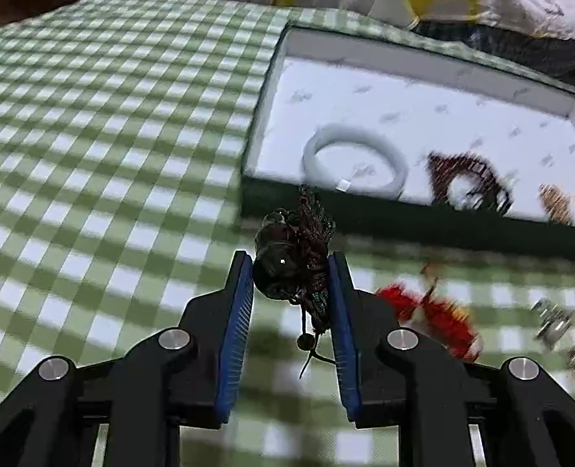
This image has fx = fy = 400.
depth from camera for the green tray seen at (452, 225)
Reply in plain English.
Along the camera's viewing axis, the green tray seen at (452, 225) is 20.1 centimeters out.
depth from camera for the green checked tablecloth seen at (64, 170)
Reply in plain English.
Along the camera's viewing axis, the green checked tablecloth seen at (64, 170) is 22.0 centimeters out.
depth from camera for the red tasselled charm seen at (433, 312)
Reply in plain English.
Along the camera's viewing axis, the red tasselled charm seen at (433, 312) is 17.4 centimeters out.
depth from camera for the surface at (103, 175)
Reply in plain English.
Along the camera's viewing axis, the surface at (103, 175) is 22.2 centimeters out.
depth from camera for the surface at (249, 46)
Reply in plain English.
Along the camera's viewing axis, the surface at (249, 46) is 34.6 centimeters out.
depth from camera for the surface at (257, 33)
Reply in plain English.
Along the camera's viewing axis, the surface at (257, 33) is 36.5 centimeters out.
